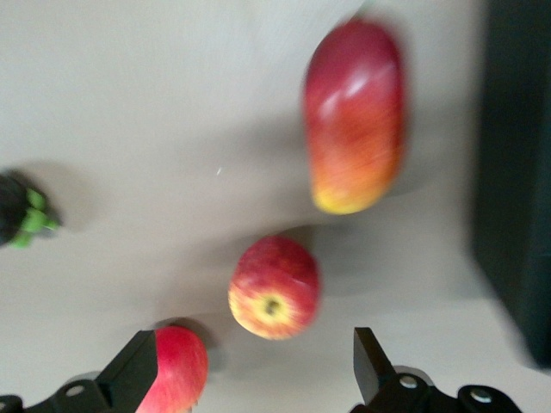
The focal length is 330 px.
> Which side of the fingers is the small red apple at (274, 286) on, and how far over?
About 8 mm to the right, I think.
> What up/down adjustment of the end effector, in its own frame, centers it on the small red apple at (274, 286)?
About 7 mm up.
> By how much should the gripper move forward to bring its tips level with the small red apple at (274, 286)?
58 mm ahead.
